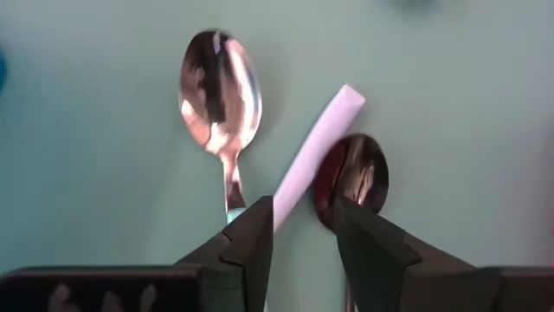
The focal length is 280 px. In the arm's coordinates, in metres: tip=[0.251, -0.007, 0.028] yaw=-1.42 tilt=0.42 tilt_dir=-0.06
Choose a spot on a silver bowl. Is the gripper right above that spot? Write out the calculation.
Silver bowl: at (221, 87)
Where the gripper would land: (293, 200)
Offset right in the picture: about -0.036 m
Offset up in the picture: about 0.055 m
Picture right, in the arm's axes = (cos(yaw), sin(yaw)) = (cos(-1.42), sin(-1.42)) = (0.150, -0.989)
Picture up, in the arm's axes = (-sin(yaw), cos(yaw)) = (0.989, 0.150)
Move = offset right * picture right + offset up * picture up = -0.036 * (0.150, -0.989) + 0.055 * (0.989, 0.150) = (0.049, 0.044) m
Target = tip + move = (0.251, -0.007) + (0.049, 0.044) = (0.300, 0.037) m
Length of the move = sqrt(0.049^2 + 0.044^2) = 0.066 m
Lined up (within 0.02 m)? 0.066 >= 0.02, so no
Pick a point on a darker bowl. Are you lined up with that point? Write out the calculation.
Darker bowl: at (351, 177)
Where the gripper would land: (293, 200)
Offset right in the picture: about 0.026 m
Offset up in the picture: about 0.012 m
Picture right, in the arm's axes = (cos(yaw), sin(yaw)) = (cos(-1.42), sin(-1.42)) = (0.150, -0.989)
Picture up, in the arm's axes = (-sin(yaw), cos(yaw)) = (0.989, 0.150)
Move = offset right * picture right + offset up * picture up = 0.026 * (0.150, -0.989) + 0.012 * (0.989, 0.150) = (0.016, -0.024) m
Target = tip + move = (0.251, -0.007) + (0.016, -0.024) = (0.267, -0.031) m
Length of the move = sqrt(0.016^2 + (-0.024)^2) = 0.029 m
Lined up (within 0.02 m)? 0.029 >= 0.02, so no
